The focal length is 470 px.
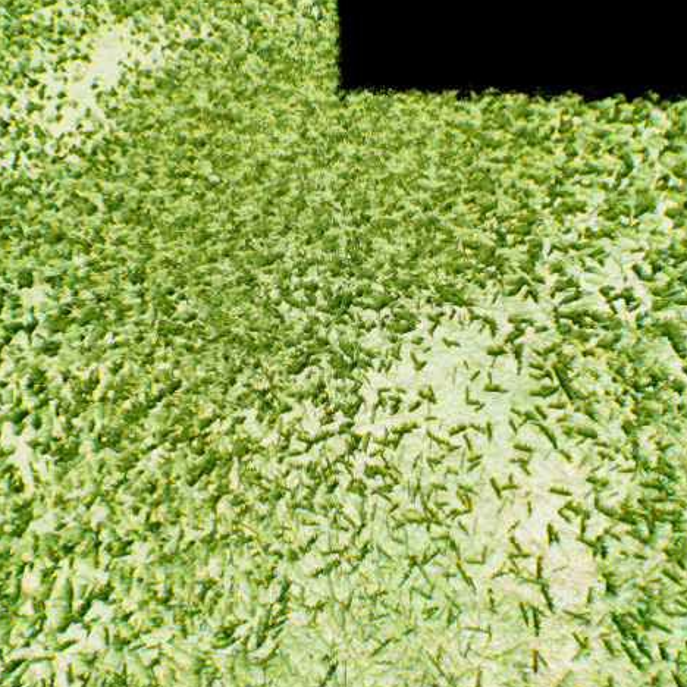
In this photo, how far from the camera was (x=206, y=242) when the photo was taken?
3327mm

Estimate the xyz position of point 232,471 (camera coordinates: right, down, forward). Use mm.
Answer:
(-592, 673, 2581)

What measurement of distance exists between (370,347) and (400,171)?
4.82 ft

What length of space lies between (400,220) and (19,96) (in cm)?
469

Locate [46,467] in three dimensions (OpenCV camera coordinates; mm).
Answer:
(-1696, 695, 2748)

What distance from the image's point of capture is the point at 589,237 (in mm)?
2947

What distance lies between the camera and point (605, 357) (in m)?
2.58

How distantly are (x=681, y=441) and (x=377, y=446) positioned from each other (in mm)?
1438

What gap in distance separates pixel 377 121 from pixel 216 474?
2.92 m

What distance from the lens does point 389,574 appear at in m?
2.19

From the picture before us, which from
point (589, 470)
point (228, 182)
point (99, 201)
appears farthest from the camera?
point (99, 201)

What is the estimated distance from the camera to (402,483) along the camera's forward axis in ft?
7.98

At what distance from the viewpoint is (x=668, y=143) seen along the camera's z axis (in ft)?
10.4

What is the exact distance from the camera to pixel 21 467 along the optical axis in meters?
2.77

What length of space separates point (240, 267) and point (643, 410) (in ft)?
8.16

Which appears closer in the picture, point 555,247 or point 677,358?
point 677,358

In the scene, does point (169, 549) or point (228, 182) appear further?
point (228, 182)

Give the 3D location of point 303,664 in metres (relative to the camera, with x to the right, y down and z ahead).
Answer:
(-0.17, 1.35, 2.15)

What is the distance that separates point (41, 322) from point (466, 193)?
311cm

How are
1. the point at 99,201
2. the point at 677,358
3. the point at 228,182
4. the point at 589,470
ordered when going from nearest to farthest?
the point at 589,470 < the point at 677,358 < the point at 228,182 < the point at 99,201

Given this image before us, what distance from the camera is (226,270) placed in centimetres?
323

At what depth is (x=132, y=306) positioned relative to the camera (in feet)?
10.4

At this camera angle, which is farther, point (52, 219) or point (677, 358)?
point (52, 219)
